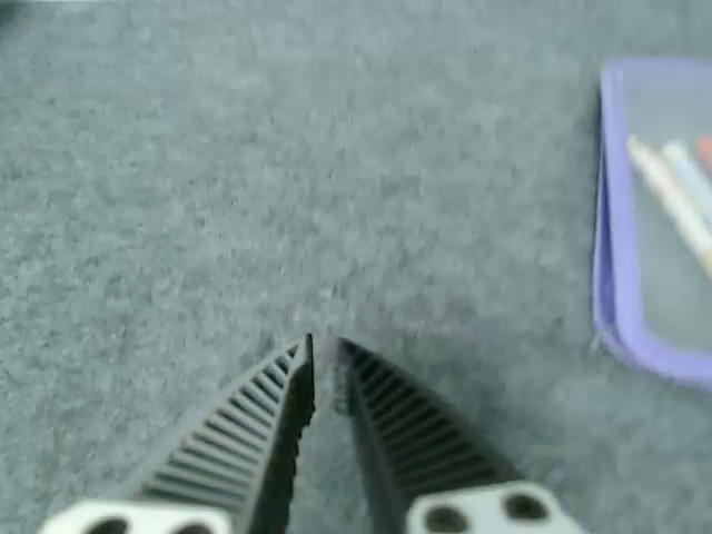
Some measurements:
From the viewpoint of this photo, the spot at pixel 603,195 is 0.263 m away.
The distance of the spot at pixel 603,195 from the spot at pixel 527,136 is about 0.057 m.
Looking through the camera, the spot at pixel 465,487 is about 0.077 m away.
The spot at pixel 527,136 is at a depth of 0.294 m.
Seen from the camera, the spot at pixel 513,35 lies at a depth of 0.356 m.
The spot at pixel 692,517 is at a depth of 0.177 m.
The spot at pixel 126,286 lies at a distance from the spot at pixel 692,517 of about 0.246 m.
